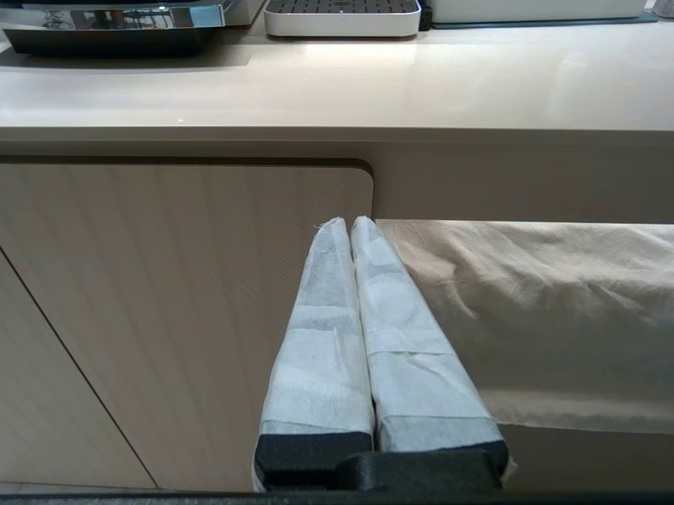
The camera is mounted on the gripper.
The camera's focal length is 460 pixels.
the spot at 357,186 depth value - 42.3 cm.
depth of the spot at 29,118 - 40.0 cm.
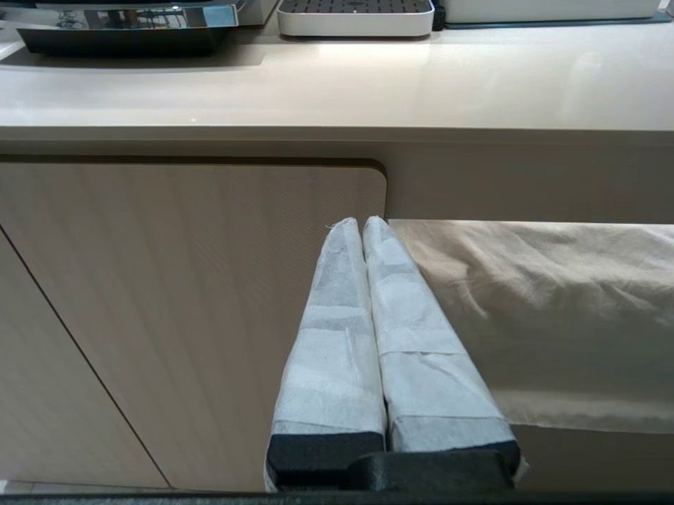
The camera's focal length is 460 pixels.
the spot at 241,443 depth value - 81.7 cm.
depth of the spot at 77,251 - 49.5 cm.
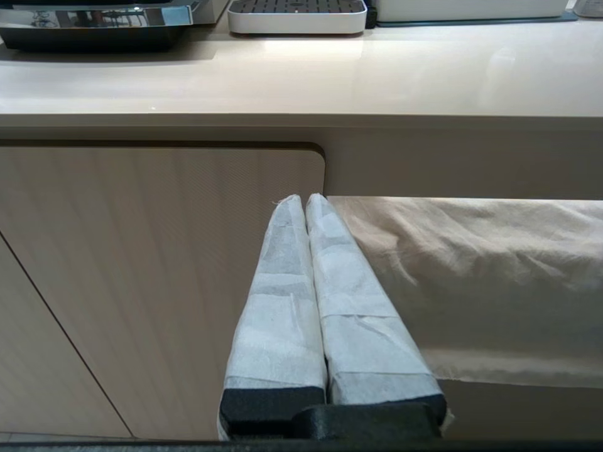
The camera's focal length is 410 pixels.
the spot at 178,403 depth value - 83.4 cm.
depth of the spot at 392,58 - 50.7 cm.
